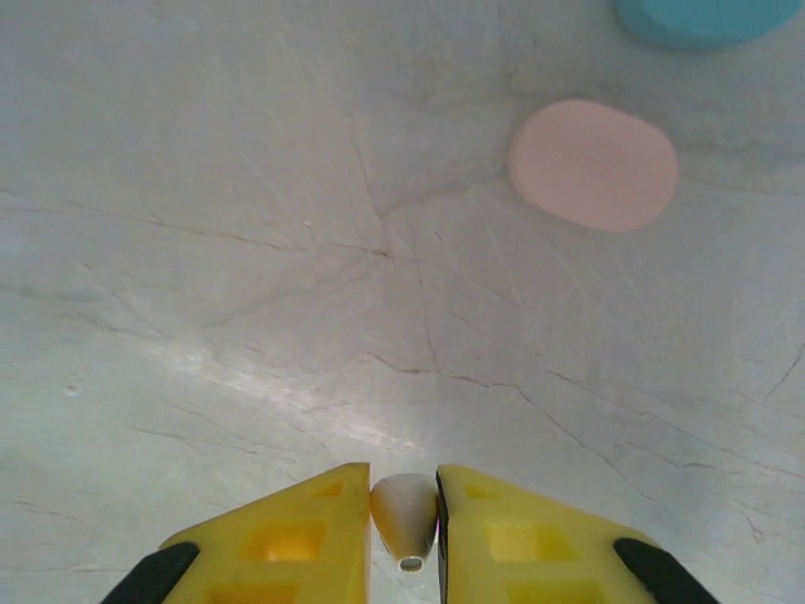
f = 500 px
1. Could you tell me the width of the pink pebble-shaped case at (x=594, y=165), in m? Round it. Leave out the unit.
0.04
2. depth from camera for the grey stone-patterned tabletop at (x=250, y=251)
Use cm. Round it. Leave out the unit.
21
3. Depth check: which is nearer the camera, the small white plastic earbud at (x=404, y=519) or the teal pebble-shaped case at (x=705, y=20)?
small white plastic earbud
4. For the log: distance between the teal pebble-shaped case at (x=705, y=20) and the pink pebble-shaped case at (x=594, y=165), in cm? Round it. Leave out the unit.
6
